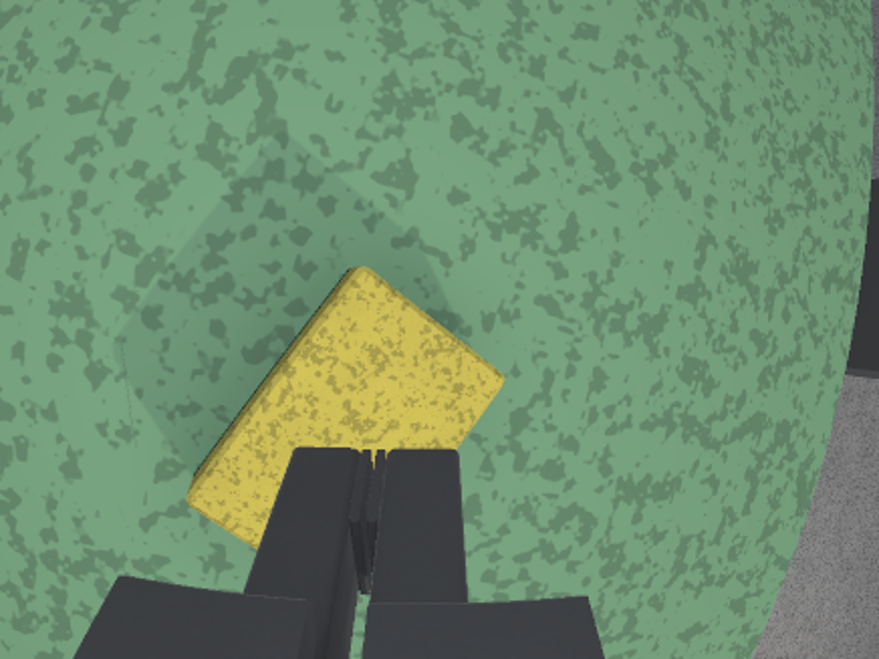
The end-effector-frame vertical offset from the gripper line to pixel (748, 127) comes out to 4.5 centimeters up.
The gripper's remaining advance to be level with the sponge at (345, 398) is 9.8 centimeters.
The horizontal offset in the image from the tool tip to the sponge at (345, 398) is 2.2 centimeters left.
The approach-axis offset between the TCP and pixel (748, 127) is 21.8 centimeters.
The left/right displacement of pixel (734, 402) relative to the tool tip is 16.3 centimeters right.
